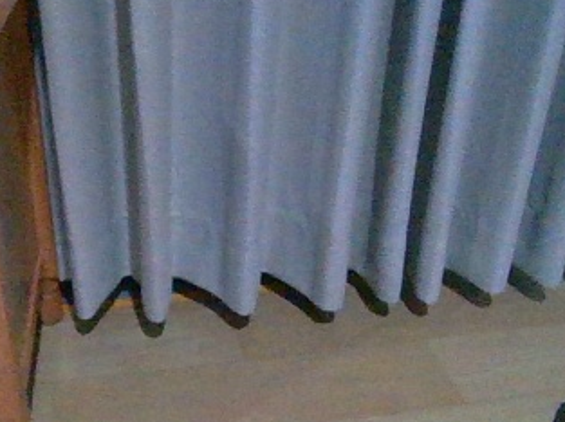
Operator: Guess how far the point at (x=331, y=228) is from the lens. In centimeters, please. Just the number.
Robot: 91.5
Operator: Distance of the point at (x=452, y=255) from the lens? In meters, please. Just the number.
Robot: 1.000
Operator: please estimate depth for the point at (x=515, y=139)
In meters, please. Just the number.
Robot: 0.901
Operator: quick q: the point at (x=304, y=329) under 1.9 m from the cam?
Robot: yes
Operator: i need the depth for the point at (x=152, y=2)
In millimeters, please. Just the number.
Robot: 736
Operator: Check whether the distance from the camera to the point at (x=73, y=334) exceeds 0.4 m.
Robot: yes
